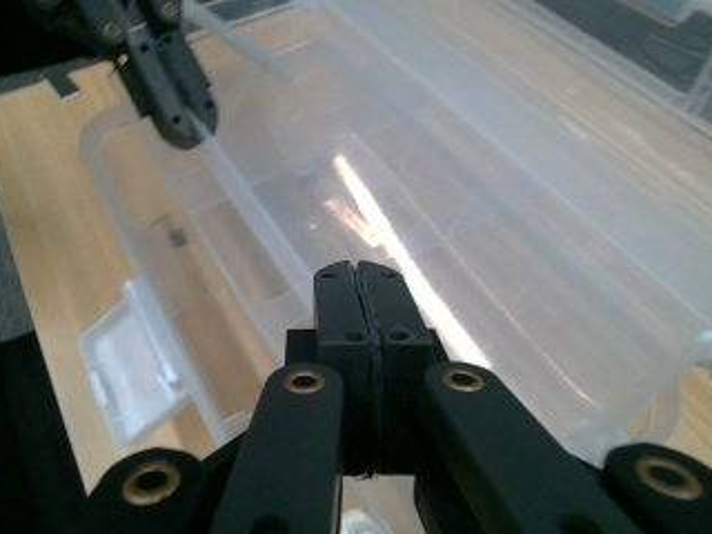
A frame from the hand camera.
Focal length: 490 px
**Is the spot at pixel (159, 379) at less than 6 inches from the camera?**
no

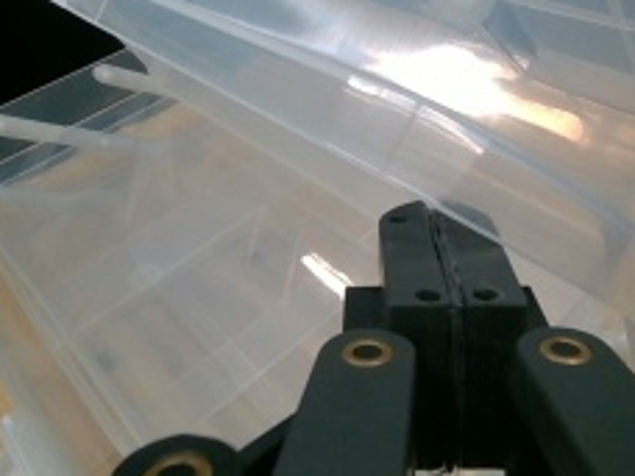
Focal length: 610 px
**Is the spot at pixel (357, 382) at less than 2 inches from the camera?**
no

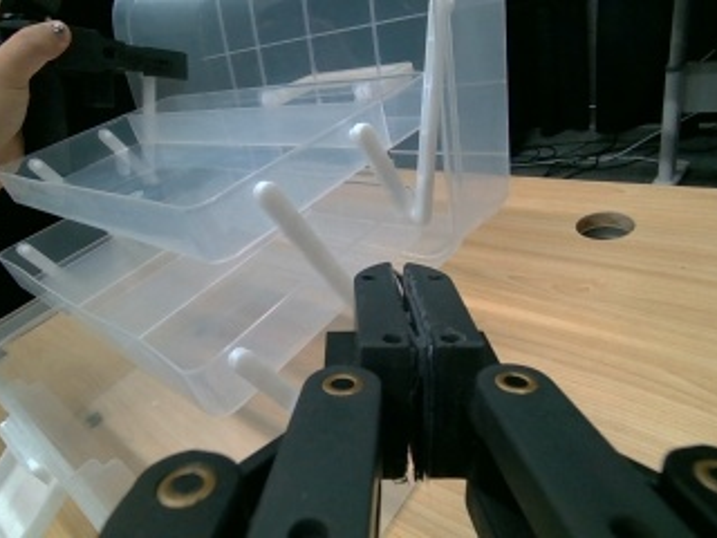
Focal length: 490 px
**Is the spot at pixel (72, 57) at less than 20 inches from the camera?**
yes

